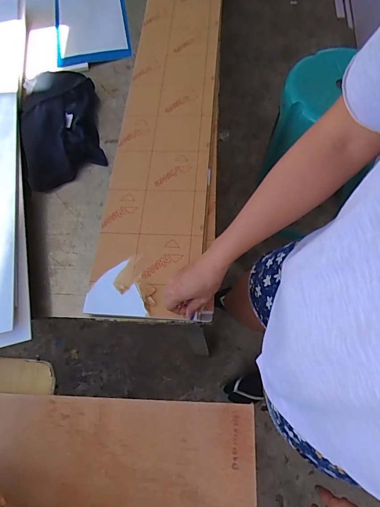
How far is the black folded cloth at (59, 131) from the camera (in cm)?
78.8
